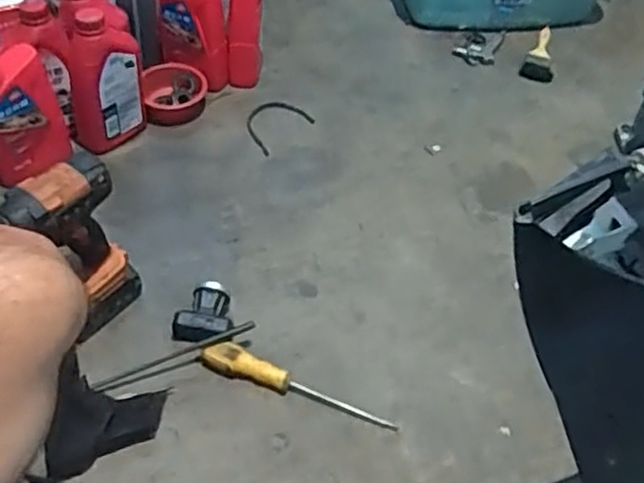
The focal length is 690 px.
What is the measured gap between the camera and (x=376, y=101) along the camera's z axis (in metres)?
1.30

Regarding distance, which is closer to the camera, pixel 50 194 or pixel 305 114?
pixel 50 194

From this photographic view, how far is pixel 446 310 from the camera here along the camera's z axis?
980 mm

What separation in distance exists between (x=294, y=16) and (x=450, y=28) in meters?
0.33

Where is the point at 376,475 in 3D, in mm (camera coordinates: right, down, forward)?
(61, 267, 821)

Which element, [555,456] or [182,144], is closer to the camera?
[555,456]

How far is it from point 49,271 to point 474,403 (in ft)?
2.02

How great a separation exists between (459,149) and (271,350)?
20.01 inches

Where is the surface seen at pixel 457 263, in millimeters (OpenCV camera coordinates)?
(195, 30, 1016)

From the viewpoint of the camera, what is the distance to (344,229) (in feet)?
3.50

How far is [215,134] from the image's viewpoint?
117.6 cm

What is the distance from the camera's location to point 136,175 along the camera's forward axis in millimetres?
1095

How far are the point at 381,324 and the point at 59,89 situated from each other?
626mm

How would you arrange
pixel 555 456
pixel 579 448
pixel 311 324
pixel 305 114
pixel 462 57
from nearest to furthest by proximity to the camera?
pixel 579 448, pixel 555 456, pixel 311 324, pixel 305 114, pixel 462 57

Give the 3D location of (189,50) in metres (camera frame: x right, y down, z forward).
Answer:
(-0.238, -0.343, 1.209)

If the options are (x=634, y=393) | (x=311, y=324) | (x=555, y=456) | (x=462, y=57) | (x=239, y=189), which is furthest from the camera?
(x=462, y=57)

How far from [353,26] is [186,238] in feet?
2.23

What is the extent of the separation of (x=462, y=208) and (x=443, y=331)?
0.21 m

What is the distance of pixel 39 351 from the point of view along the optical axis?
16.82 inches

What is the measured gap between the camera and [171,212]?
105.3 cm

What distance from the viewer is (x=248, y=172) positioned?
1.12m

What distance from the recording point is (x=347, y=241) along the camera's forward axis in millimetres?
1046

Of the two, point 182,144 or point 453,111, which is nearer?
point 182,144
